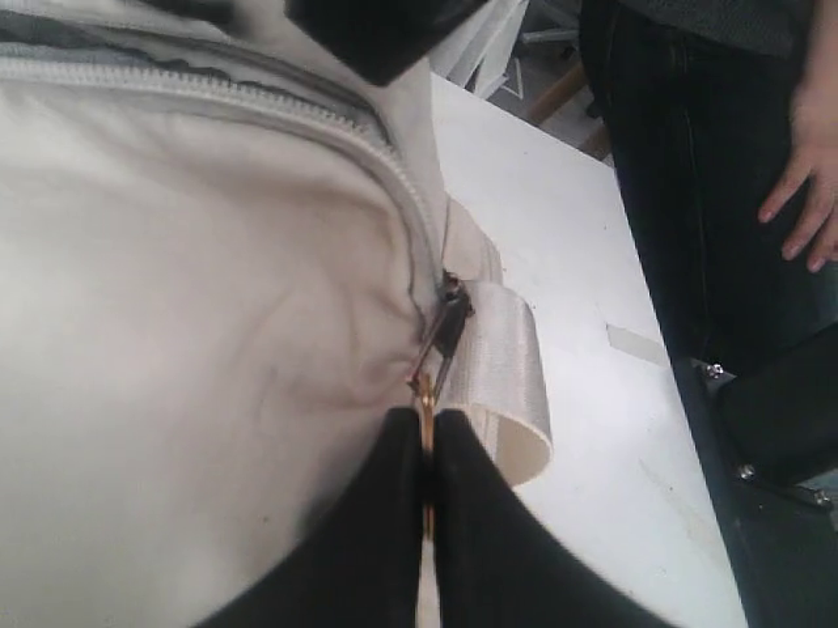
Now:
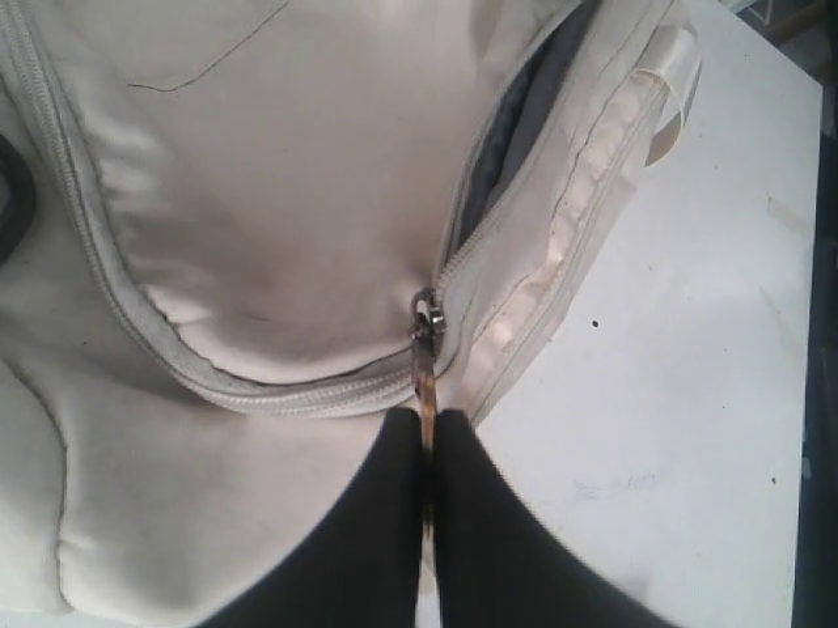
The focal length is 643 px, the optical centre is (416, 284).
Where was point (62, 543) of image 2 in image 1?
out of view
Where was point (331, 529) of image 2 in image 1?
on the gripper
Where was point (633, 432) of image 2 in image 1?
out of view
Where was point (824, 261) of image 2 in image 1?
[682, 382]
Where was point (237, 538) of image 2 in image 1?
out of view
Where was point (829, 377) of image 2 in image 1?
[748, 550]
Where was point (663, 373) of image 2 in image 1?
out of view
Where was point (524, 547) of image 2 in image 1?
on the gripper
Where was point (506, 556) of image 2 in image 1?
on the gripper
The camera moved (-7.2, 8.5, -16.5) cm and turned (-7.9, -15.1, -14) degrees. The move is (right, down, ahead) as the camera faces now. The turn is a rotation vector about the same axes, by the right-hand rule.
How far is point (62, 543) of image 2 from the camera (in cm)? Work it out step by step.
In image 1: out of view, so can't triangulate
Depth ≈ 21.4 cm
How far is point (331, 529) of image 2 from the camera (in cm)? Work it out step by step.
In image 1: it moves with the camera, so can't triangulate
Depth ≈ 8.0 cm
